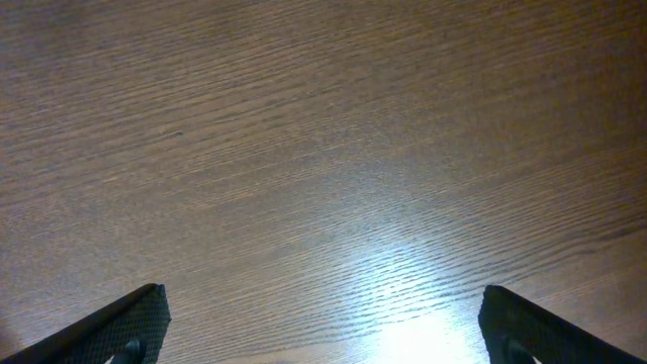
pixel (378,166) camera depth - 22.5 centimeters
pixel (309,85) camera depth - 20.6 centimeters
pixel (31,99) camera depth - 18.4 centimeters
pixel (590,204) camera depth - 26.1 centimeters
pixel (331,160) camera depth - 21.9 centimeters
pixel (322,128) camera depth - 21.3 centimeters
